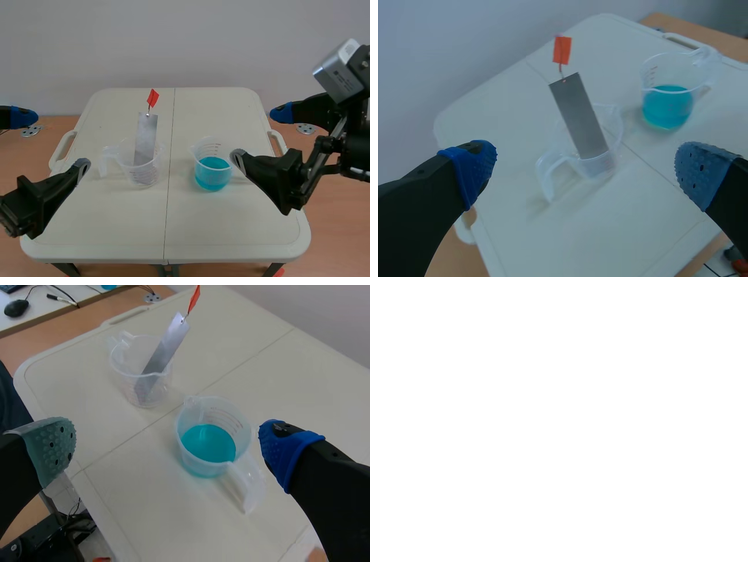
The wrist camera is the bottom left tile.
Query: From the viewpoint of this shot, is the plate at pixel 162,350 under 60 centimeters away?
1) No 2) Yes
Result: 2
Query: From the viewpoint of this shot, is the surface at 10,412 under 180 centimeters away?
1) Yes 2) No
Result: 1
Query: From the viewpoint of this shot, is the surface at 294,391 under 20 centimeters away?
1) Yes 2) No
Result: 2
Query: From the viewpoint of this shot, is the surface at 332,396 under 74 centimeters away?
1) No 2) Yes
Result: 2
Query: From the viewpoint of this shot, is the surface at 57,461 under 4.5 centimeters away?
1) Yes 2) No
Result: 2
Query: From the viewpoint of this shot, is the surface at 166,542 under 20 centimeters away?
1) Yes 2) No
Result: 2
